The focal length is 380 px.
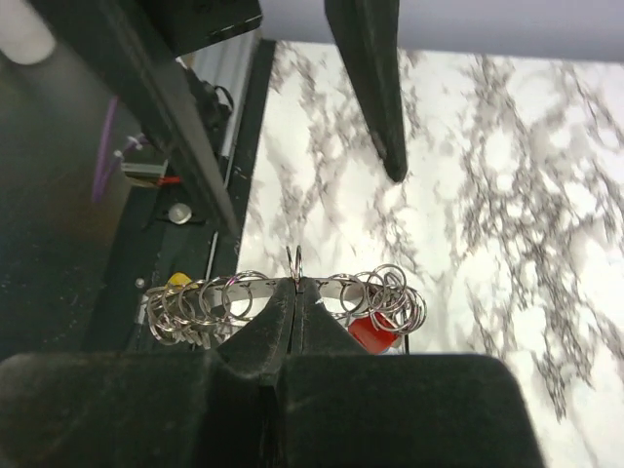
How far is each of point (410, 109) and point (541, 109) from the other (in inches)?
8.00

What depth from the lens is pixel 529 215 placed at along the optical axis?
1.673 ft

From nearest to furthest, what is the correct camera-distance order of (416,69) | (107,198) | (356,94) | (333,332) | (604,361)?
(333,332), (356,94), (604,361), (107,198), (416,69)

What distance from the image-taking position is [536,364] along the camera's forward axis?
434 mm

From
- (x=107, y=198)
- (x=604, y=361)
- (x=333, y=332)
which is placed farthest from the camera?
(x=107, y=198)

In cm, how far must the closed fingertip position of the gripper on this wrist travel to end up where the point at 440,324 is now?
35.0

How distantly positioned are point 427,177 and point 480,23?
0.998 ft

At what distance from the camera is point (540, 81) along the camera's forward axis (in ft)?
1.99

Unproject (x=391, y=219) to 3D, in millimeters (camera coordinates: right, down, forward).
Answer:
(102, -21, 507)

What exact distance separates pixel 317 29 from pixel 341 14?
60.9 cm

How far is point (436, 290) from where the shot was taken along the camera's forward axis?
469 mm

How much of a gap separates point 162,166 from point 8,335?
0.28 meters

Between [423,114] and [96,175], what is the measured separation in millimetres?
483

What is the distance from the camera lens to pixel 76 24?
90 mm

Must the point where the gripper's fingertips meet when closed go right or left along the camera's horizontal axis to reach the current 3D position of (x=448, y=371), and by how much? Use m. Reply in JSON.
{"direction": "right", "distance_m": 0.018}

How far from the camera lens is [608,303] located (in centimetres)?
46.2

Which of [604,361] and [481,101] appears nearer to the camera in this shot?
[604,361]

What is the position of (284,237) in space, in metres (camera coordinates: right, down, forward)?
(-0.039, 0.002, 0.496)

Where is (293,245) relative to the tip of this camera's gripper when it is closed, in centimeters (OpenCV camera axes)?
(-2.0, -0.8, 34.4)

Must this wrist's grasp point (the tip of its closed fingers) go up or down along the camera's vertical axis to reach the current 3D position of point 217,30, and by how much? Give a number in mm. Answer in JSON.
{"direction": "up", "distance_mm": 98}

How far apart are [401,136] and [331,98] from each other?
505 mm

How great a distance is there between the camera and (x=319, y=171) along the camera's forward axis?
0.54 m

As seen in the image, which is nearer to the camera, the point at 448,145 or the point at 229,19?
the point at 229,19

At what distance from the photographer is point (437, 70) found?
61.5 cm

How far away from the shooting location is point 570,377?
427mm

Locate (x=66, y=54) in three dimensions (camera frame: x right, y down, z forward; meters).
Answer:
(-0.409, -0.301, 0.625)
